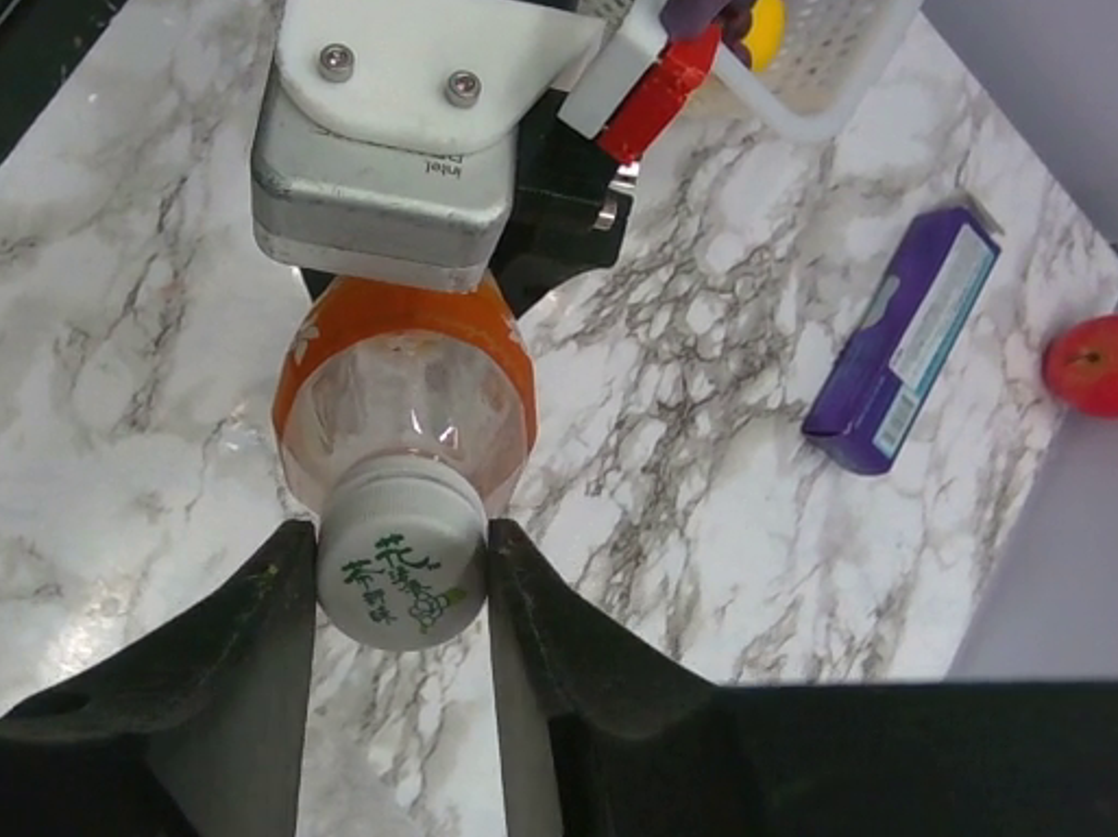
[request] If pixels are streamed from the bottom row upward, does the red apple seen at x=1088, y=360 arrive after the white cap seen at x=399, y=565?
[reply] yes
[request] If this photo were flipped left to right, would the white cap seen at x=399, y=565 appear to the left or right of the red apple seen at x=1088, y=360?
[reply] right
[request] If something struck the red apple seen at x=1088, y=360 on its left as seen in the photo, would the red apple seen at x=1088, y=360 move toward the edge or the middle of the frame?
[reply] the edge
